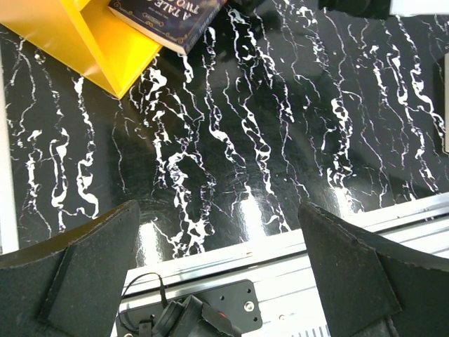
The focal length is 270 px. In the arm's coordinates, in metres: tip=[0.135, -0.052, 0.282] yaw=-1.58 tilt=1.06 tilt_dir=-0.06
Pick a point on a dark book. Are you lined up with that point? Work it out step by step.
Dark book: at (175, 24)
Going straight down, the gripper lands at: (205, 217)
Gap right in the picture ≈ -0.058 m
Gap up in the picture ≈ 0.300 m
Picture right, in the arm's axes = (cos(yaw), sin(yaw)) = (cos(-1.58), sin(-1.58)) = (-0.009, -1.000)
Picture up, in the arm's axes = (-sin(yaw), cos(yaw)) = (1.000, -0.009)
Move = gap right × picture right + gap up × picture up = -0.058 × (-0.009, -1.000) + 0.300 × (1.000, -0.009) = (0.301, 0.055) m
New position = tip + move = (0.135, -0.052) + (0.301, 0.055) = (0.436, 0.003) m
Distance to move = √(0.301² + 0.055²) = 0.306 m
Lined up (within 0.02 m)? 0.306 ≥ 0.02, so no
